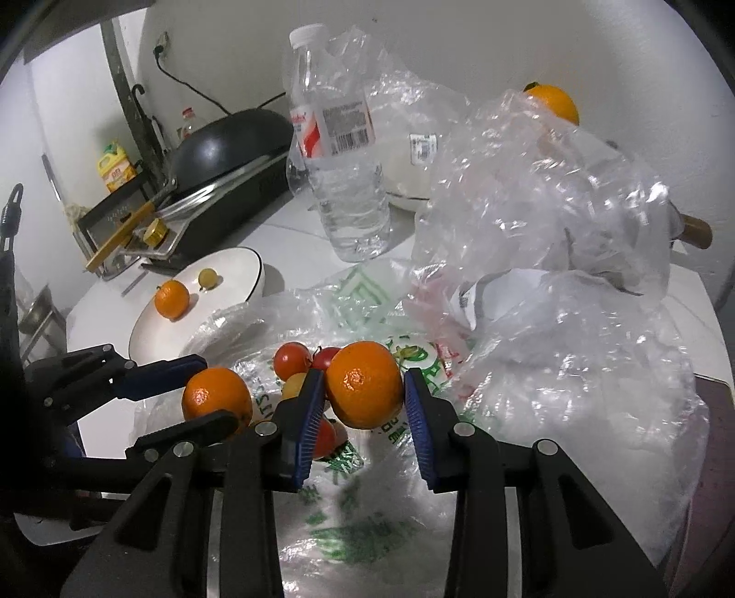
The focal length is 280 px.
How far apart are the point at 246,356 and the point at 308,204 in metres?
0.301

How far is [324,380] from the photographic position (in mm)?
120

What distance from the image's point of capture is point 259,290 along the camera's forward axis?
234 mm

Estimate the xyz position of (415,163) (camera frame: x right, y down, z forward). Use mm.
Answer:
(54, -143, 269)

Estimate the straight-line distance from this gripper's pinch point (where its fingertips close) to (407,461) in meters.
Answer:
0.054

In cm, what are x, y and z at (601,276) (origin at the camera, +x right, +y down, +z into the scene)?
(10.4, -1.1, 9.1)

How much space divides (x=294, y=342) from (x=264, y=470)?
0.128 meters

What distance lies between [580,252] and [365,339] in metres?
0.145

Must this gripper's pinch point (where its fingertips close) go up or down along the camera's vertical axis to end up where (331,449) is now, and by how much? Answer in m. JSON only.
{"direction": "down", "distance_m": 0.046}

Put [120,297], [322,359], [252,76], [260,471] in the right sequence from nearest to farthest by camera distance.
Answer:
1. [260,471]
2. [322,359]
3. [120,297]
4. [252,76]

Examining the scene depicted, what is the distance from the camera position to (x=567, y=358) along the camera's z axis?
109mm

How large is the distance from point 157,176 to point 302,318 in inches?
44.92

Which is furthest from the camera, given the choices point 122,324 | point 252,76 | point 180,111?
point 180,111

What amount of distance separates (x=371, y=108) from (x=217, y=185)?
26.2 centimetres

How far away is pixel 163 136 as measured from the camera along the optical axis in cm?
76.8

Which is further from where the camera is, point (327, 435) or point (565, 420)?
point (327, 435)

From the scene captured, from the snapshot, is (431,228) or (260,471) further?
(431,228)

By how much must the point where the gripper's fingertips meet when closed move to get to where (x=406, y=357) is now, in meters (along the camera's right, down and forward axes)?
(0.027, 0.001, 0.053)

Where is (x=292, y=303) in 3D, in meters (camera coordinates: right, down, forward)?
(-0.054, 0.002, 0.208)

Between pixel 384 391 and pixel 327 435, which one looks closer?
pixel 384 391

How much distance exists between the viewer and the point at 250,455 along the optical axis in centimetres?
6.5

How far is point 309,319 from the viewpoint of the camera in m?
0.211

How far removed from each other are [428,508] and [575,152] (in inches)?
6.99

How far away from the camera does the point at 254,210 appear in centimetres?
44.7

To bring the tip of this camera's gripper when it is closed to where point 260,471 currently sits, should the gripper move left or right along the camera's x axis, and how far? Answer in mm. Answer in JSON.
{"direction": "left", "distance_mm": 28}

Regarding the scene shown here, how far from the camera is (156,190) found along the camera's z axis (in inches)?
33.81

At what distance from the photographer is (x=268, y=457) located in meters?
0.068
